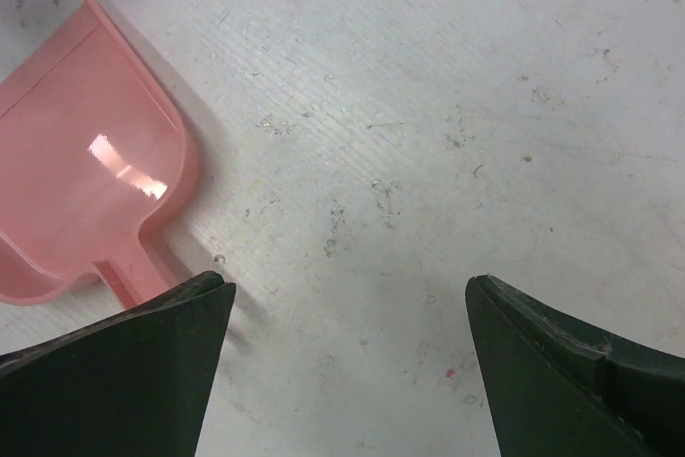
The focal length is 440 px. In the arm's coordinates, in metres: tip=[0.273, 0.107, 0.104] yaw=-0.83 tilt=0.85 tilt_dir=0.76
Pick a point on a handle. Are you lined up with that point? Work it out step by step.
Handle: at (139, 277)
Where the gripper would land, going straight down: (352, 259)
Error right in the picture ~ -0.109 m
Error up in the picture ~ -0.008 m
Picture right, in the arm's axes = (cos(yaw), sin(yaw)) = (cos(-0.83), sin(-0.83)) = (0.675, -0.738)
Picture up, in the arm's axes = (-sin(yaw), cos(yaw)) = (0.738, 0.675)
Move = error right * picture right + error up * picture up = -0.109 * (0.675, -0.738) + (-0.008) * (0.738, 0.675) = (-0.079, 0.075) m
Goal = tip + move = (0.273, 0.107) + (-0.079, 0.075) = (0.194, 0.182) m
Distance to move = sqrt((-0.079)**2 + 0.075**2) = 0.109 m
Lined up (within 0.02 m)? 0.109 >= 0.02, so no
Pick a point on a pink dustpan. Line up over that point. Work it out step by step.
Pink dustpan: at (66, 161)
Where the gripper would land, going straight down: (352, 259)
Error right in the picture ~ -0.165 m
Error up in the picture ~ 0.056 m
Picture right, in the arm's axes = (cos(yaw), sin(yaw)) = (cos(-0.83), sin(-0.83)) = (0.675, -0.738)
Picture up, in the arm's axes = (-sin(yaw), cos(yaw)) = (0.738, 0.675)
Move = error right * picture right + error up * picture up = -0.165 * (0.675, -0.738) + 0.056 * (0.738, 0.675) = (-0.070, 0.160) m
Goal = tip + move = (0.273, 0.107) + (-0.070, 0.160) = (0.203, 0.267) m
Distance to move = sqrt((-0.070)**2 + 0.160**2) = 0.175 m
Lined up before the move (within 0.02 m)? 0.175 >= 0.02, so no
